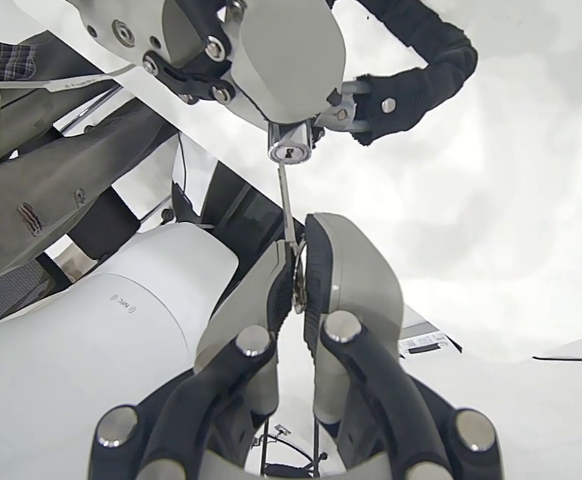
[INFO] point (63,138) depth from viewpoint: 34.7 inches
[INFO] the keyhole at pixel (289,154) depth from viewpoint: 6.0 inches
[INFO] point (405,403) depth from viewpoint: 2.8 inches
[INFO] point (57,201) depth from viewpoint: 30.8 inches
